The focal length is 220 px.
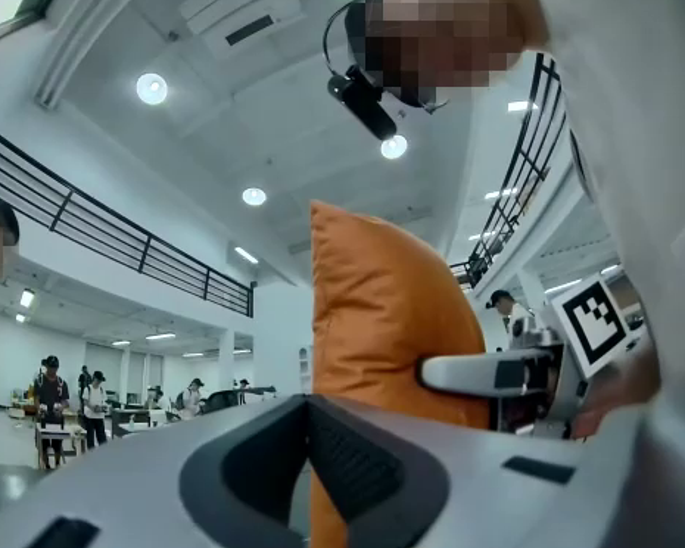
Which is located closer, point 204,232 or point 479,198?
point 204,232

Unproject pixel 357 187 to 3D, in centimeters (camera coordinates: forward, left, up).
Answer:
(614.6, -45.0, 243.7)

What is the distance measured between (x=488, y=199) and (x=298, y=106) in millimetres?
6223

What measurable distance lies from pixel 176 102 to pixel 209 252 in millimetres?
3332

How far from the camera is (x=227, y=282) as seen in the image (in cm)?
500.1

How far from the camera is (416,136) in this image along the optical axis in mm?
4909

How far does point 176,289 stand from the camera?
10.593 ft

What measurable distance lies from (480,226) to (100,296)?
35.011ft

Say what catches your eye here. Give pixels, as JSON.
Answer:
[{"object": "pillow", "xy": [385, 323]}]

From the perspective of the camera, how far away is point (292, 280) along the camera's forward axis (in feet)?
26.553

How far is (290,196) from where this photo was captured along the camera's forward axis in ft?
19.669

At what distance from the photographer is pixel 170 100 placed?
2.903 m

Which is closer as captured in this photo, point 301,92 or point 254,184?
point 301,92

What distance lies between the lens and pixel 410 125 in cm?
464.0

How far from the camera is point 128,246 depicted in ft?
8.503

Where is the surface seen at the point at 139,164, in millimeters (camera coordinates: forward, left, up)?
(2861, 3638, 2126)

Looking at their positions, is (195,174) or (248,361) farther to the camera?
(248,361)

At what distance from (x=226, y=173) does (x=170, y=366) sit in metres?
7.223
